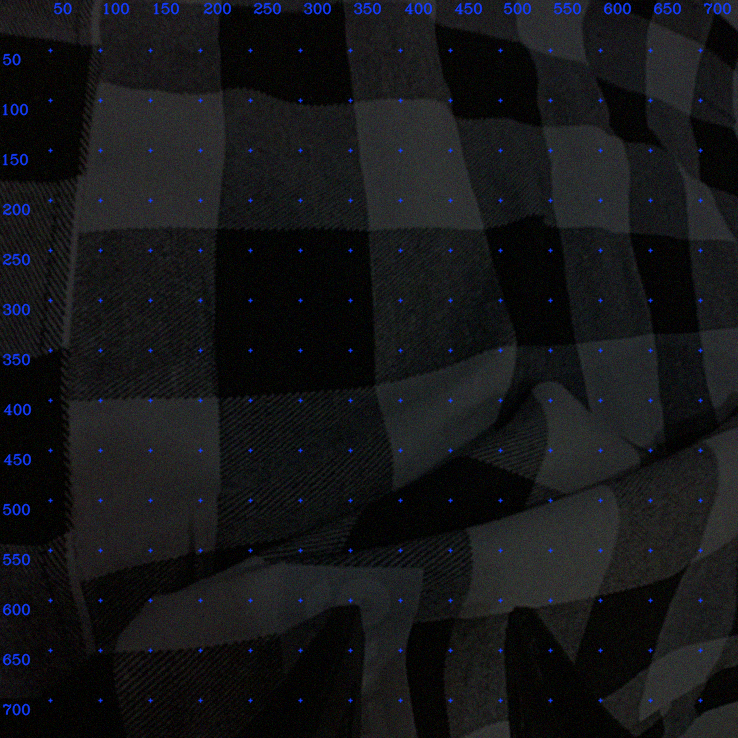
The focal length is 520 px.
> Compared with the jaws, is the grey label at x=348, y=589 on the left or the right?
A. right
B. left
B
